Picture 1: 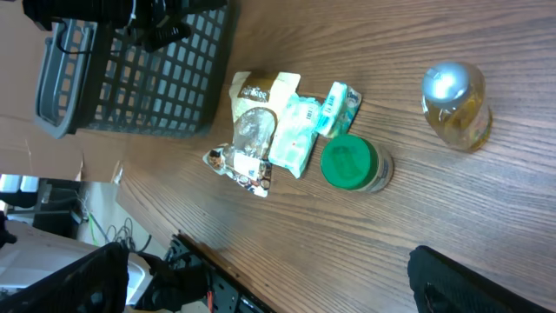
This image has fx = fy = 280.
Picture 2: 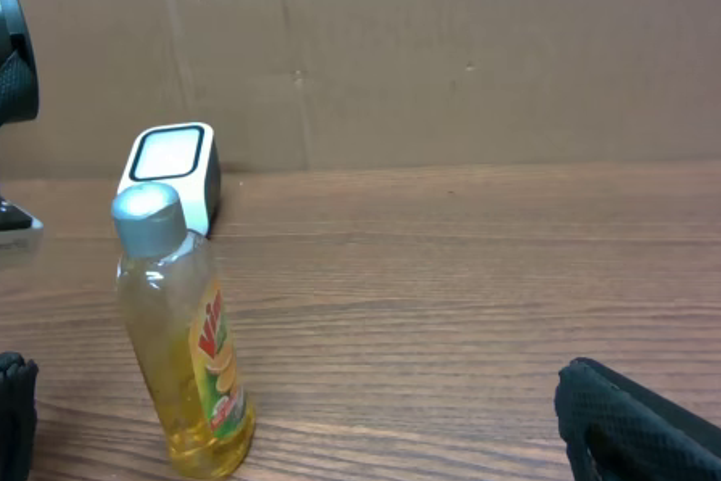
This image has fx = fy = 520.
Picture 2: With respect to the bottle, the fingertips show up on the right side of the frame.
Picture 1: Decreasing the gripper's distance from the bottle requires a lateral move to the right.
